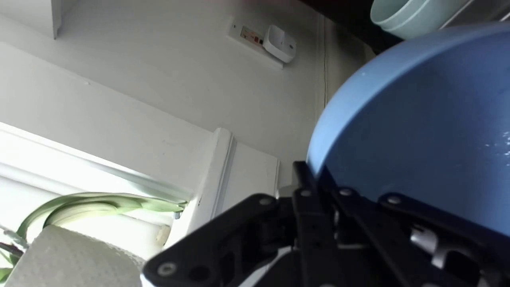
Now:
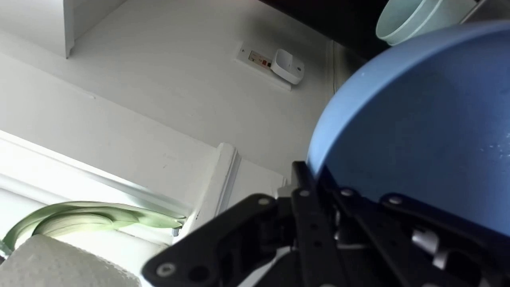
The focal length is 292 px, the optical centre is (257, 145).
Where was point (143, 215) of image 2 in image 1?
[146, 201]
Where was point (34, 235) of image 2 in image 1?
[46, 226]
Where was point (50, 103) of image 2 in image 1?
[44, 91]
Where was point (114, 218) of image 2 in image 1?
[119, 205]
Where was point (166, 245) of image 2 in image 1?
[167, 228]
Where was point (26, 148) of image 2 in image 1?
[25, 139]
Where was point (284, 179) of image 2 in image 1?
[278, 161]
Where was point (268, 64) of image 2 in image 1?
[260, 41]
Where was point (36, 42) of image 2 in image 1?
[20, 22]
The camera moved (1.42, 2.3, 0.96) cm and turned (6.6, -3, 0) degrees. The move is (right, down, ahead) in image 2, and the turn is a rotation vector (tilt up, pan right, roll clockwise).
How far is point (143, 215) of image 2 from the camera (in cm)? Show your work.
Same point in image 1: (146, 201)
Lens distortion: small
Corrected for the turn = (146, 201) rotated by (-6.6, 3, 0) degrees = (160, 235)
Disparity in y = 235 − 215 = 20 px
Pixels from centre = 235 − 145 = 90 px
Depth = (focal length × move down − pixels from centre × move ahead) / disparity = (292 × 2.3 − 90 × 0.96) / 20 = (671.6 − 86.4) / 20 = 585.2 / 20 = 29.3 cm
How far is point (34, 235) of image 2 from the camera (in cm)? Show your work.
Same point in image 1: (46, 226)
Lens distortion: small
Corrected for the turn = (46, 226) rotated by (-6.6, 3, 0) degrees = (61, 260)
Disparity in x = 61 − 34 = 27 px
Pixels from centre = 61 − 257 = -196 px
Depth = (focal length × move right − pixels from centre × move ahead) / disparity = (292 × 1.42 − (-196) × 0.96) / 27 = (414.64 − (-188.16)) / 27 = 602.8 / 27 = 22.3 cm
